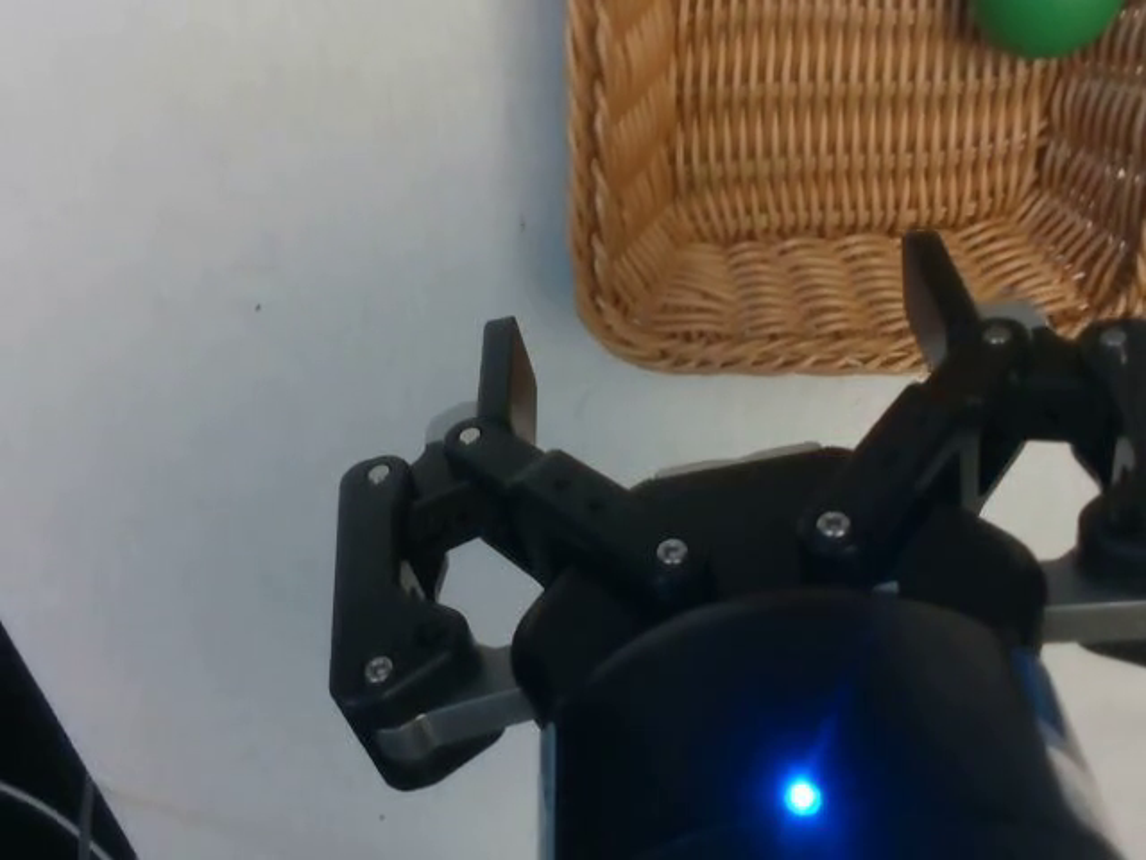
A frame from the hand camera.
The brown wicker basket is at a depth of 387 mm.
